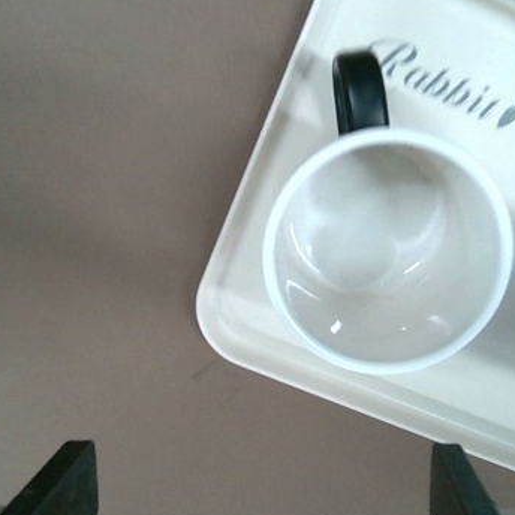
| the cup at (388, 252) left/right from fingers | 2.2 in to the right. |
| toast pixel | No toast in view. |
